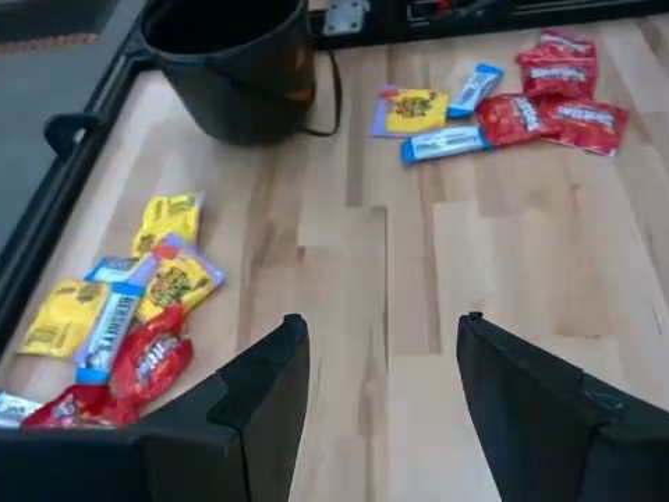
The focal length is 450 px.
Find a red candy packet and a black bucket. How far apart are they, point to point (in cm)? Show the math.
Red candy packet: pixel (588, 120), depth ~ 45.8 cm
Black bucket: pixel (223, 71), depth ~ 41.5 cm
Offset across the image ~ 36.2 cm
Depth offset = 45.8 - 41.5 = 4.3 cm
Total distance = sqrt(offset across the image**2 + depth offset**2) = sqrt(36.2**2 + 4.3**2) = 36.5 cm
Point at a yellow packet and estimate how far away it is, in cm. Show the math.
Position in the image: (66, 320)
Edges: (46, 355), (85, 282)
Span in the image = sqrt((85 - 46)**2 + (355 - 282)**2) = 83 px
Real span ~ 7.4 cm
Depth = focal length * real span / span in the image = 450 * 7.4 / 83 = 40.1 cm
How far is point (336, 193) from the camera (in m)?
0.47
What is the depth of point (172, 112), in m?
0.59
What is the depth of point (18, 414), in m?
0.37
